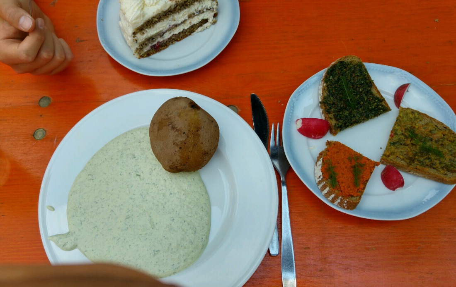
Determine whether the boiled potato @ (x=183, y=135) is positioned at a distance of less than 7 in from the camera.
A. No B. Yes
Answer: A
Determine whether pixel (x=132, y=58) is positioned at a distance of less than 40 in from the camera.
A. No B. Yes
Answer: B
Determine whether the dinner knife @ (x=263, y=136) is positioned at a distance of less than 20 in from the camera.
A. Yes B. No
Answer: A
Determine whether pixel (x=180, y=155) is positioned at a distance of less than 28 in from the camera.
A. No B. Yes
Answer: B
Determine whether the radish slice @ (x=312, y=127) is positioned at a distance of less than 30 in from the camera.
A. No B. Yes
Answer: B
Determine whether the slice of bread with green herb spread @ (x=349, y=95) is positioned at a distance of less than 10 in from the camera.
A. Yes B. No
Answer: B
